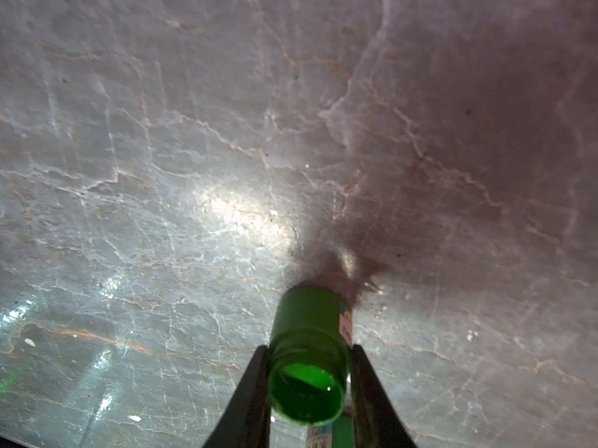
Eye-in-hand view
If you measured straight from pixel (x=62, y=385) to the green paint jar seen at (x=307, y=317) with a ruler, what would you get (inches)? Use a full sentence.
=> The direct distance between pixel (x=62, y=385) and the green paint jar seen at (x=307, y=317) works out to 8 in.
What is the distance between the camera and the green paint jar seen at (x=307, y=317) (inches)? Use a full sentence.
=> The photo places the green paint jar seen at (x=307, y=317) at a depth of 4 in.
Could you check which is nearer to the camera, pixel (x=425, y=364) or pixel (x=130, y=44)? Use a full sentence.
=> Of pixel (x=425, y=364) and pixel (x=130, y=44), nearest the camera position is pixel (x=130, y=44).
